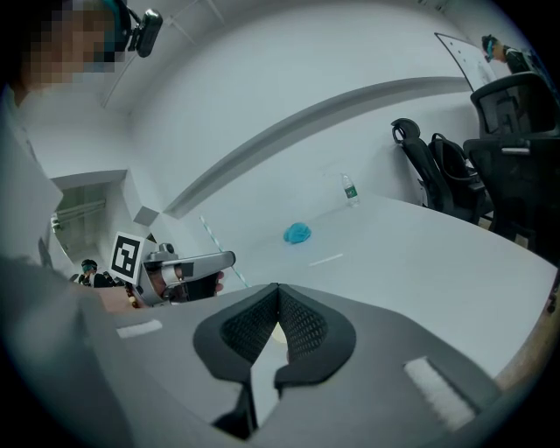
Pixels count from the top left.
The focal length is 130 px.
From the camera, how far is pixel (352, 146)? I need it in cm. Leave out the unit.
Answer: 89.6
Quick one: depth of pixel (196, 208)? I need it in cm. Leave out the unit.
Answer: 123.4
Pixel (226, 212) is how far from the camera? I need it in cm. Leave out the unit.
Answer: 118.9
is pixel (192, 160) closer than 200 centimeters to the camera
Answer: yes
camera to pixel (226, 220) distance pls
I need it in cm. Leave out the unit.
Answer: 121.3
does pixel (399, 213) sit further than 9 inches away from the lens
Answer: yes
